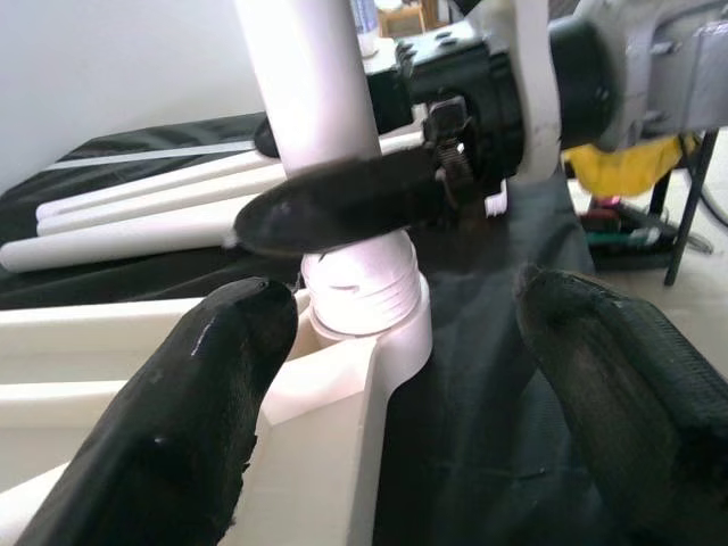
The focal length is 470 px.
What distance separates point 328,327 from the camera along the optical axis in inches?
7.76

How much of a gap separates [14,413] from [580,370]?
23.7 centimetres

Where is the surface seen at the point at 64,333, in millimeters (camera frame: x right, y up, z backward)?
(-158, -32, -237)

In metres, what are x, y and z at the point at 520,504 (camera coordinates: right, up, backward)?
(0.052, -0.081, -0.161)

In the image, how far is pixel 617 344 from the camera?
6.8 centimetres

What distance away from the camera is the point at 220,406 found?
0.07m

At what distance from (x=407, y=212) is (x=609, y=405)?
0.332 ft

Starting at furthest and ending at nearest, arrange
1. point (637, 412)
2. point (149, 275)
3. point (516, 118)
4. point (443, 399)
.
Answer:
point (149, 275)
point (443, 399)
point (516, 118)
point (637, 412)

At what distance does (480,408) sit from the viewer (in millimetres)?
195

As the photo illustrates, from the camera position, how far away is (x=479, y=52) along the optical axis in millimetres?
148

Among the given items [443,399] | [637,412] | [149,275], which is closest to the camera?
[637,412]

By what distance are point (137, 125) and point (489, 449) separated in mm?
863

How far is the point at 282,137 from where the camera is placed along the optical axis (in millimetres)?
156

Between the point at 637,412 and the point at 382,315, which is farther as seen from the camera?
the point at 382,315

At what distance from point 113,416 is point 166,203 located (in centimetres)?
35.0

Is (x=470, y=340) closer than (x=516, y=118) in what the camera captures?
No

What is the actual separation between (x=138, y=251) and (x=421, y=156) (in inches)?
10.47

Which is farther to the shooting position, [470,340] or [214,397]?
[470,340]

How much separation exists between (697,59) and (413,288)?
0.397 ft

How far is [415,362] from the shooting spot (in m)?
0.21

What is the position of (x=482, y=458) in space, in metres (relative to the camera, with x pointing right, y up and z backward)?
(0.043, -0.072, -0.177)

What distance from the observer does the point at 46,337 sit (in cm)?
24.0

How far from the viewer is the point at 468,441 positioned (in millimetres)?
184
